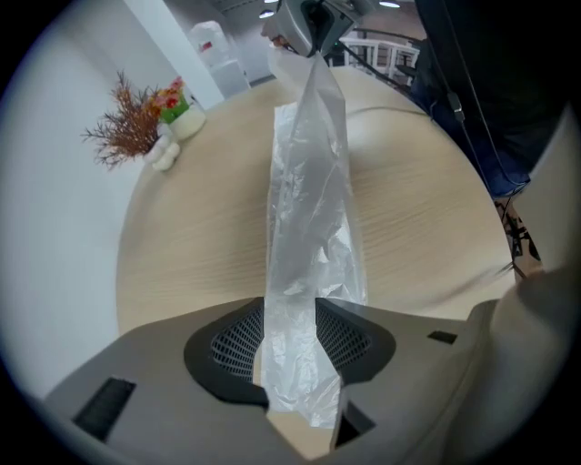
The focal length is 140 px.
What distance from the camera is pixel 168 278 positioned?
20.0 centimetres

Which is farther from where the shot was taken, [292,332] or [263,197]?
[263,197]

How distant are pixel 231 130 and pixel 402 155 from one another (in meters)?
0.366

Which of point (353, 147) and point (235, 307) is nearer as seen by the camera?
point (235, 307)

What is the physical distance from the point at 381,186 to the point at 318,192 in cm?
8.8

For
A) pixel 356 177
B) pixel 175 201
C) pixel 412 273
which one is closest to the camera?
pixel 412 273

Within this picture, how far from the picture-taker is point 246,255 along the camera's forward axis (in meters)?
0.174

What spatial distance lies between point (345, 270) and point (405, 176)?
155 mm

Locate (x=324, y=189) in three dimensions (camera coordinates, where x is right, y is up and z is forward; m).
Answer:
(0.038, 0.048, 0.149)

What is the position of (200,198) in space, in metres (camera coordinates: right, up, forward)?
(-0.171, 0.064, 0.230)

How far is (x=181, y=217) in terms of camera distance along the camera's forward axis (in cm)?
23.2

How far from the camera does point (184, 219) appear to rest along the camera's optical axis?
0.227 m

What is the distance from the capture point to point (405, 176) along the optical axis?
0.149 metres

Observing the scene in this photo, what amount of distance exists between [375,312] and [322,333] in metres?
0.047

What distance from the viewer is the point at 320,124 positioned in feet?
0.613

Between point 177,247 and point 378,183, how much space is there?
342 mm

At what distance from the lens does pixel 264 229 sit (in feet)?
0.583

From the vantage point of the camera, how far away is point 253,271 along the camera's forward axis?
0.543ft

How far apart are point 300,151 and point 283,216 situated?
93 millimetres

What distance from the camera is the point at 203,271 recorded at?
18.4cm

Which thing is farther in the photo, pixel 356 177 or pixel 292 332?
pixel 356 177

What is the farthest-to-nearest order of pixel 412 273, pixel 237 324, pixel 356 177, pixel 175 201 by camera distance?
1. pixel 175 201
2. pixel 356 177
3. pixel 412 273
4. pixel 237 324

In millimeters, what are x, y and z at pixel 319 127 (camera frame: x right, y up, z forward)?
(46, 163, 181)
